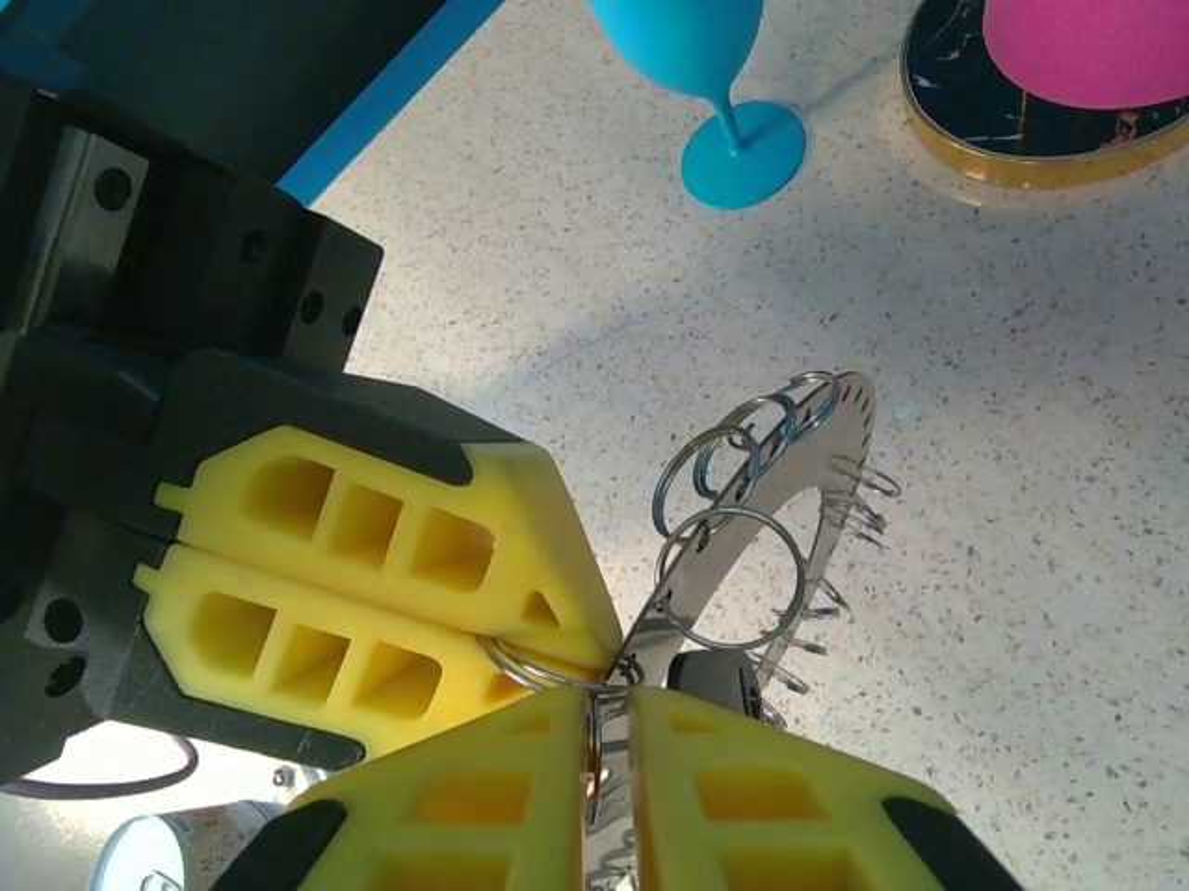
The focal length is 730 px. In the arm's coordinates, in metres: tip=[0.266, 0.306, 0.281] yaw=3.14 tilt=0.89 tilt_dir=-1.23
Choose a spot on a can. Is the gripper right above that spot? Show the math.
Can: at (162, 852)
Spot straight below the gripper: (838, 721)
Gap right in the picture ≈ -0.341 m
Gap up in the picture ≈ -0.063 m
Picture right, in the arm's axes = (cos(yaw), sin(yaw)) = (cos(3.14), sin(3.14)) = (-1.000, 0.002)
Picture up, in the arm's axes = (-sin(yaw), cos(yaw)) = (-0.002, -1.000)
Move = gap right · picture right + gap up · picture up = -0.341 · (-1.000, 0.002) + (-0.063) · (-0.002, -1.000) = (0.341, 0.062) m
New position = tip + move = (0.266, 0.306) + (0.341, 0.062) = (0.607, 0.368) m
Distance to move = √(0.341² + 0.062²) = 0.347 m
Lined up (within 0.02 m)? 0.347 ≥ 0.02, so no
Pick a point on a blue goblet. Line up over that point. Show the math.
Blue goblet: at (688, 45)
Spot straight below the gripper: (838, 721)
Gap right in the picture ≈ -0.017 m
Gap up in the picture ≈ 0.281 m
Picture right, in the arm's axes = (cos(yaw), sin(yaw)) = (cos(3.14), sin(3.14)) = (-1.000, 0.002)
Picture up, in the arm's axes = (-sin(yaw), cos(yaw)) = (-0.002, -1.000)
Move = gap right · picture right + gap up · picture up = -0.017 · (-1.000, 0.002) + 0.281 · (-0.002, -1.000) = (0.016, -0.281) m
New position = tip + move = (0.266, 0.306) + (0.016, -0.281) = (0.282, 0.025) m
Distance to move = √(0.016² + (-0.281)²) = 0.281 m
Lined up before the move (within 0.02 m)? 0.281 ≥ 0.02, so no
